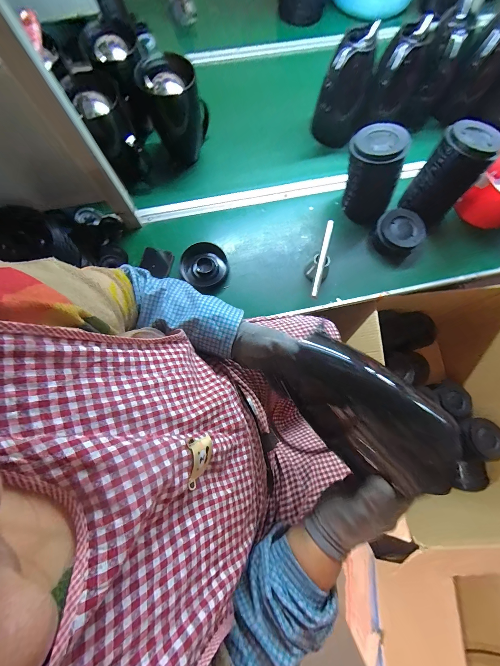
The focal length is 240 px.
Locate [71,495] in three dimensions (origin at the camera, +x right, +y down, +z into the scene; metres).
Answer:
(-0.123, 0.111, 0.166)

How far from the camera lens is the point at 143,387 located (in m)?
0.245

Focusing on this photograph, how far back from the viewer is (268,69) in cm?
67.4

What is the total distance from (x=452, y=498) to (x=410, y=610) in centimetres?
38.2

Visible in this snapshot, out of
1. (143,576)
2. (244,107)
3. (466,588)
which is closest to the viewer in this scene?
(143,576)

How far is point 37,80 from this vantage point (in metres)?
0.325

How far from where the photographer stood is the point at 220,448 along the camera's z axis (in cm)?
26.9

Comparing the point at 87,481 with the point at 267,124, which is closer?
the point at 87,481

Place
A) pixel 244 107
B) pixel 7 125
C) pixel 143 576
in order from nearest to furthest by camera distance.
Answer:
pixel 143 576, pixel 7 125, pixel 244 107

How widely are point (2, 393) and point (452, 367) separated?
1138 mm

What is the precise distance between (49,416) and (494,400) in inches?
44.01

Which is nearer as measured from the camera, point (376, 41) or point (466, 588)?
point (376, 41)

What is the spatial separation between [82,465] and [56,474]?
0.047 ft

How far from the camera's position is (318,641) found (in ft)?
0.837

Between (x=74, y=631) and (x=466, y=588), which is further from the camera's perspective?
(x=466, y=588)

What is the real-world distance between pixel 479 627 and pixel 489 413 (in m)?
0.717

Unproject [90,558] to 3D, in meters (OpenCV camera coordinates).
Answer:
(-0.103, 0.144, 0.155)

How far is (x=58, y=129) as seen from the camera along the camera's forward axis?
0.410 meters

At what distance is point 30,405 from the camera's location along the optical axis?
0.576ft

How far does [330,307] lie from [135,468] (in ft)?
1.805

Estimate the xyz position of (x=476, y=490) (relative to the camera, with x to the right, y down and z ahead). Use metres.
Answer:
(0.720, 0.499, 0.752)

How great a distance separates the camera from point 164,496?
0.659 ft

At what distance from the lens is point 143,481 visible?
181mm
